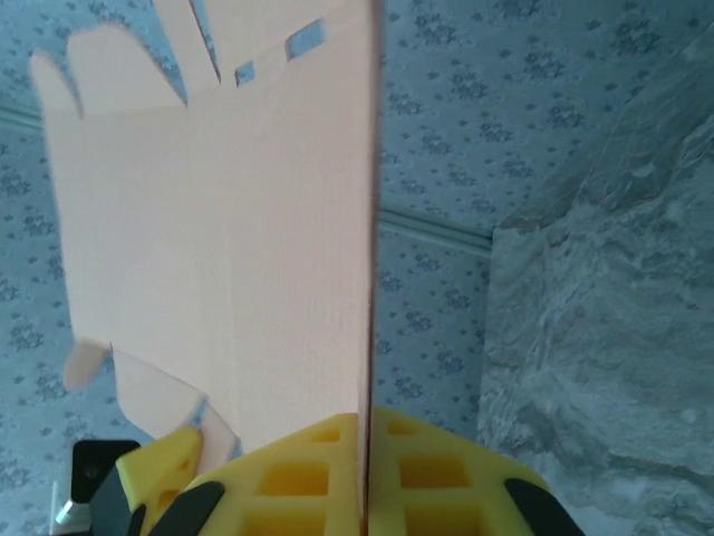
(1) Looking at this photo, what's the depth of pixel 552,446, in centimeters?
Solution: 46 cm.
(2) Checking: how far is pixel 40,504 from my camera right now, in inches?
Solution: 20 in.
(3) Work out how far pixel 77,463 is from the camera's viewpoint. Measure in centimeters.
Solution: 26 cm.
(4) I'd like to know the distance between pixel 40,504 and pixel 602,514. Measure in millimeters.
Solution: 610 mm.
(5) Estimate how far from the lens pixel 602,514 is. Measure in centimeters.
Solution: 37 cm.
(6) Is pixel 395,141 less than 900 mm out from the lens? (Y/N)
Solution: Y.
